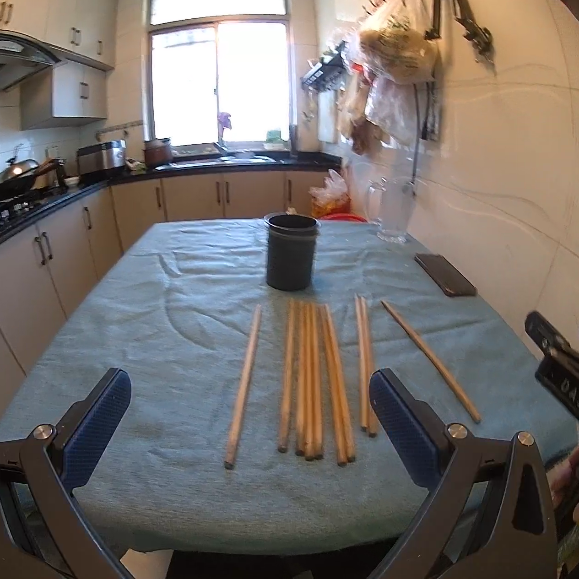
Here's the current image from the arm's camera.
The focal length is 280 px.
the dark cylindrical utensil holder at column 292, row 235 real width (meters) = 0.07
